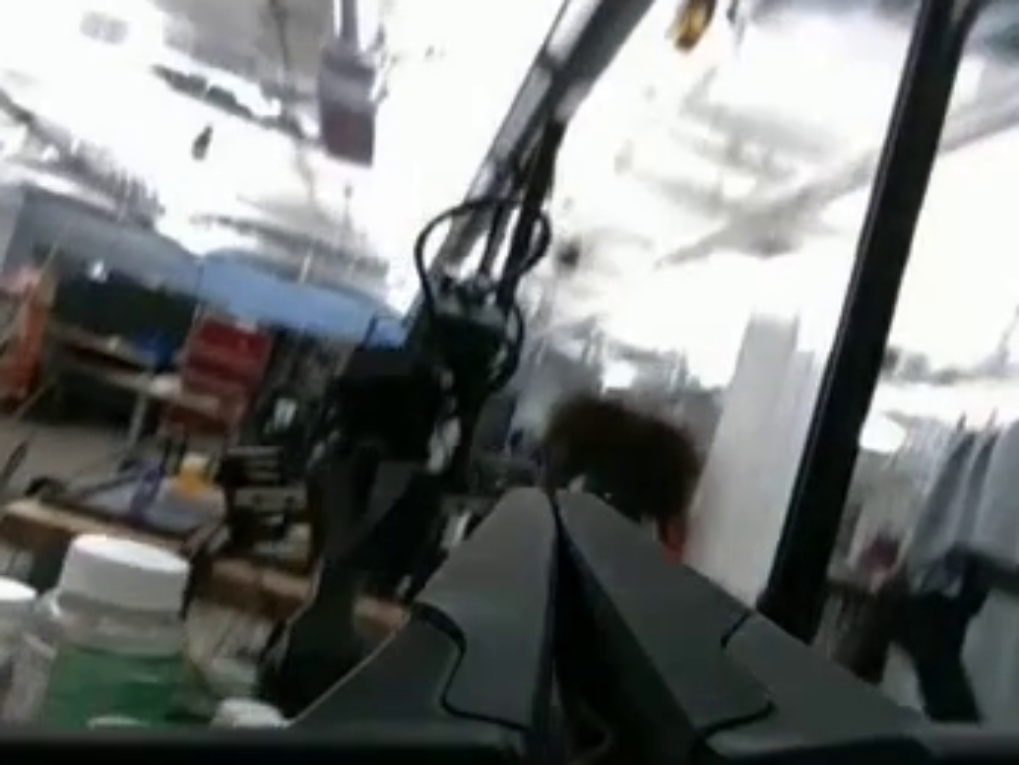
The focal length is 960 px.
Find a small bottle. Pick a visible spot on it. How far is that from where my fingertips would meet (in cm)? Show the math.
Where the fingertips would meet: at (567, 538), depth: about 11.0 cm
Small bottle: at (101, 669), depth: about 38.1 cm
Ahead = object depth - fingertip depth = 38.1 - 11.0 = 27.1 cm
Right of the fingertips: about -16.1 cm
Down from the fingertips: about 10.0 cm
Straight-line distance = sqrt(ahead^2 + right^2 + down^2) = sqrt(27.1^2 + (-16.1)^2 + 10.0^2) = 33.1 cm
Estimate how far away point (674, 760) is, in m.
0.063
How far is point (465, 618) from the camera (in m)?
0.073
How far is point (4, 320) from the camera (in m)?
5.423
